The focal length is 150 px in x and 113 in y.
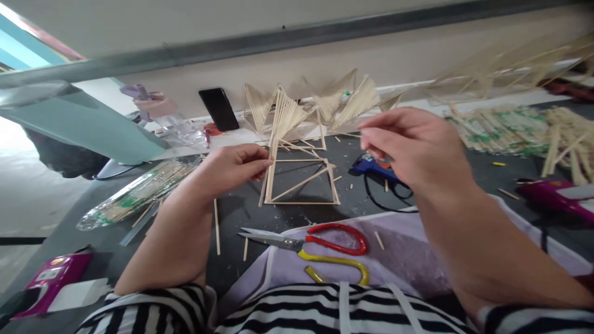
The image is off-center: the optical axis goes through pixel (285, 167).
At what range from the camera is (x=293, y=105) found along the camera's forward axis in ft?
1.328

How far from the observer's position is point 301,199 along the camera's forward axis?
1.091 ft

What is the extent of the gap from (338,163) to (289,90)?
37.5cm

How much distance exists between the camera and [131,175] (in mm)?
451

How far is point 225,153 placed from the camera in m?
0.175

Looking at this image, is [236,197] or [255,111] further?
[255,111]

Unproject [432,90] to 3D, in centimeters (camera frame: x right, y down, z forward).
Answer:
(53.2, -36.9, 53.1)

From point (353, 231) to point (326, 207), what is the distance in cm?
7.2

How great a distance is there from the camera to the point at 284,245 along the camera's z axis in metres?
0.267

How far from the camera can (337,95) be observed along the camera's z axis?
454 mm

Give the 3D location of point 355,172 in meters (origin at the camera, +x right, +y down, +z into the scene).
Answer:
(0.176, 0.019, 0.367)

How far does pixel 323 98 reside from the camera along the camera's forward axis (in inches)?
18.02

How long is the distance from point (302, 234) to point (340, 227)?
0.242ft

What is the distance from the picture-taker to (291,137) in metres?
0.484

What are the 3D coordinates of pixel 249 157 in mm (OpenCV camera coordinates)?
(-52, -18, 212)

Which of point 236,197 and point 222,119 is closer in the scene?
point 236,197

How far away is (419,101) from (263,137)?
1.911ft

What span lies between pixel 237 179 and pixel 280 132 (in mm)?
282

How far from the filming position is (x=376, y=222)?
0.283 meters

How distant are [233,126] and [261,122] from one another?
4.75 inches
